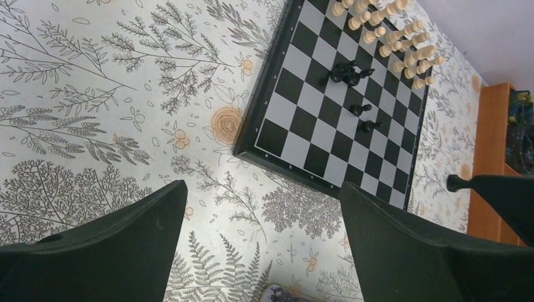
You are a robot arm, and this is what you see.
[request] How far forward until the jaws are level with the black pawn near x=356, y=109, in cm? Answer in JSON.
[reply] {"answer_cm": 18.2}
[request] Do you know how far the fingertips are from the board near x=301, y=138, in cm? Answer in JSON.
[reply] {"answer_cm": 16.3}
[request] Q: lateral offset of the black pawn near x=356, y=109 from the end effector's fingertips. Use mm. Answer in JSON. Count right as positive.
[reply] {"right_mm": 114}
